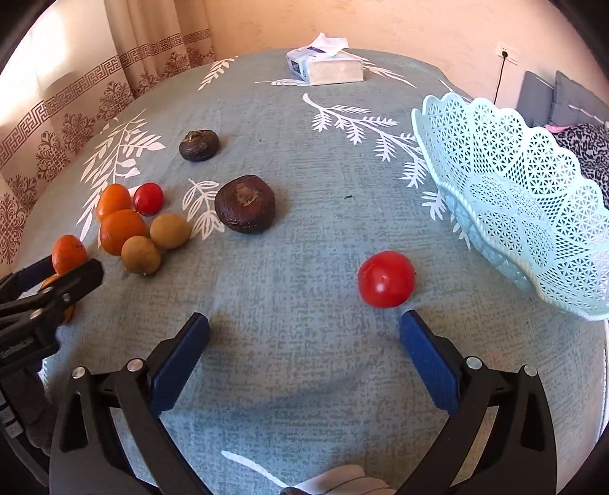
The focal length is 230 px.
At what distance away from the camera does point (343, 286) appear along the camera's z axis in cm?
12.0

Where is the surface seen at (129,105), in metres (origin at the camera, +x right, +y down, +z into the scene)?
(-0.440, -0.370, 0.388)

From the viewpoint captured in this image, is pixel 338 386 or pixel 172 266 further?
pixel 172 266

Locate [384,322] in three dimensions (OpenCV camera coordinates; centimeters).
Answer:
(4.1, 3.6, 10.7)

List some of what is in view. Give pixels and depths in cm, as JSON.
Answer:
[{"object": "tomato", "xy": [385, 279], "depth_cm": 9.9}]

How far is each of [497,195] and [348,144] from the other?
0.465ft

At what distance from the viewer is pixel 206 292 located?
12.4cm

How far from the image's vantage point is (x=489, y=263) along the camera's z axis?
11.8cm

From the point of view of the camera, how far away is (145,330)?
0.11m

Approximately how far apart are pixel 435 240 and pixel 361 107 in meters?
0.20

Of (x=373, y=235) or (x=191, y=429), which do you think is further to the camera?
(x=373, y=235)

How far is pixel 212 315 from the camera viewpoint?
0.12m

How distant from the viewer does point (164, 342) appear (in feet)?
0.26

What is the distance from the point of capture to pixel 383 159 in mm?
179

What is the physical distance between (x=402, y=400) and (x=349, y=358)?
3.3 centimetres

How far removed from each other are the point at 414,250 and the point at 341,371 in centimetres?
8.1

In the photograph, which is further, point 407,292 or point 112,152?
point 112,152

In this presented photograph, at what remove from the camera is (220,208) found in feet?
0.45
